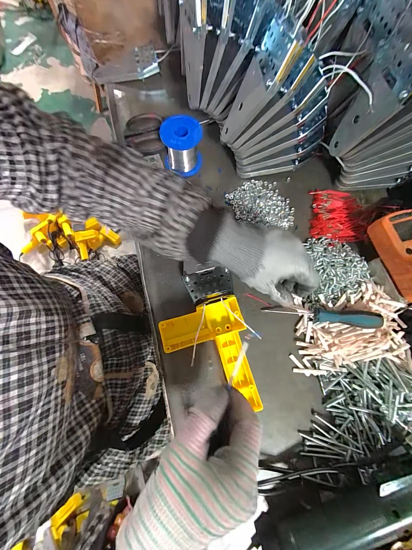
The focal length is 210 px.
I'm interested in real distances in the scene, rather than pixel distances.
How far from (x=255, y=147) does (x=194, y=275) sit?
0.722ft

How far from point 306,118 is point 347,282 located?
9.45 inches

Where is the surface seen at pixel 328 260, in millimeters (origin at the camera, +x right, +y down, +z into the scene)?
(193, -23, 335)

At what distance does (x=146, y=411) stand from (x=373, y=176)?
1.876ft

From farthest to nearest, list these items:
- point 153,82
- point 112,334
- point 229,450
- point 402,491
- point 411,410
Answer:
point 153,82, point 112,334, point 411,410, point 402,491, point 229,450

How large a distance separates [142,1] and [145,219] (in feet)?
1.527

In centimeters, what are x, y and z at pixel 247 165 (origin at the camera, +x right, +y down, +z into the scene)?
(7.0, -18.7, 36.3)

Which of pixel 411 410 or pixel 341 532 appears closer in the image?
pixel 341 532

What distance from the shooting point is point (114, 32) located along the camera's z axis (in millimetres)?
416

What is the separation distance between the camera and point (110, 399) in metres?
0.322

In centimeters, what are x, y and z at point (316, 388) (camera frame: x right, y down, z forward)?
(15.9, 16.3, 30.5)

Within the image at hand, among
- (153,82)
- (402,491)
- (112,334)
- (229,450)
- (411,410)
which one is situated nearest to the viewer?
(229,450)

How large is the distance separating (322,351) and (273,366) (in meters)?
0.073

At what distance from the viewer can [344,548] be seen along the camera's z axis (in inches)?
8.72

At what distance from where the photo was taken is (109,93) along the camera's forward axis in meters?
0.466

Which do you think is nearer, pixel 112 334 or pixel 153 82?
pixel 112 334

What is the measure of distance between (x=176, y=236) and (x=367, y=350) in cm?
29.9

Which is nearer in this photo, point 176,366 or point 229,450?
point 229,450

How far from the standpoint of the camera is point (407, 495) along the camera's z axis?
0.221 metres

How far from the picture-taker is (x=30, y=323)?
0.182 meters

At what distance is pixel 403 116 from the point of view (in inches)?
9.53

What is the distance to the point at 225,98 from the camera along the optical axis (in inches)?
12.43

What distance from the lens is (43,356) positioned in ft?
0.611
